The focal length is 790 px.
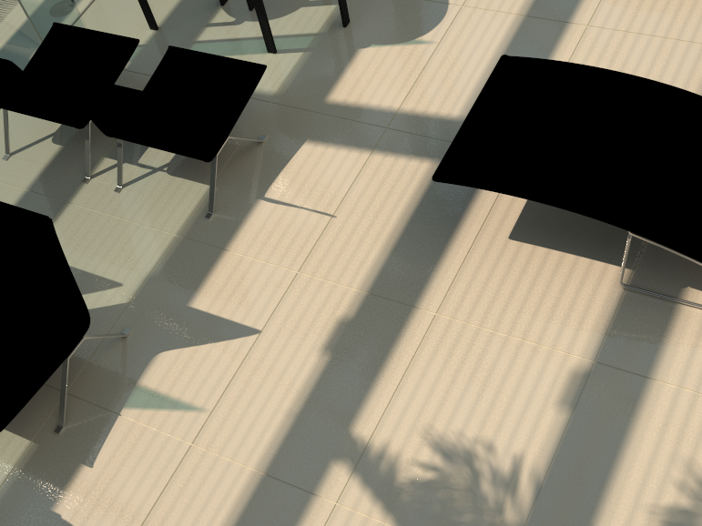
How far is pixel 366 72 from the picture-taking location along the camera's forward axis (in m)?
5.36

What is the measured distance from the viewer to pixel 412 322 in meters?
4.09

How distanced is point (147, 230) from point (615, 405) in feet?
9.27

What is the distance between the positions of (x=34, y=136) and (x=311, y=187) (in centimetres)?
203

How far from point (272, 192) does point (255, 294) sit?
734mm

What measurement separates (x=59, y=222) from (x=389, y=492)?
2.76m

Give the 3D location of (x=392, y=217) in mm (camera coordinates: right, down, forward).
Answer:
(232, -238, 4554)

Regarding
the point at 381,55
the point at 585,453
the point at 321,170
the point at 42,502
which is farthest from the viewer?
the point at 381,55

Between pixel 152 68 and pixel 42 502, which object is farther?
pixel 152 68

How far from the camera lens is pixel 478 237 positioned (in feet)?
14.3

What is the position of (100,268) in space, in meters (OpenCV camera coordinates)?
(-1.45, 0.03, 4.69)

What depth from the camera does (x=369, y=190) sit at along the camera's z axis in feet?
15.5

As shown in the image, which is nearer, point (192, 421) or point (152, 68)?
point (192, 421)

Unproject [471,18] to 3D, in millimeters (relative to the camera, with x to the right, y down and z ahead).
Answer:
(762, -1507, 5505)

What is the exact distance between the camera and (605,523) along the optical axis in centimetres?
325

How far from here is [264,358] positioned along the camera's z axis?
410 centimetres

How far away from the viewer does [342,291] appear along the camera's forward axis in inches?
169

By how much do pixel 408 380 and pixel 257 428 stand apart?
0.78 metres

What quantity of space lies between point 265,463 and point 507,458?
1144 mm

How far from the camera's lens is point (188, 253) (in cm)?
465

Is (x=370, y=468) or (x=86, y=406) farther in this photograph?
(x=86, y=406)

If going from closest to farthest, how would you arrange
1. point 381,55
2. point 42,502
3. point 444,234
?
point 42,502
point 444,234
point 381,55

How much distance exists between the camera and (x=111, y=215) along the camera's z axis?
16.3ft
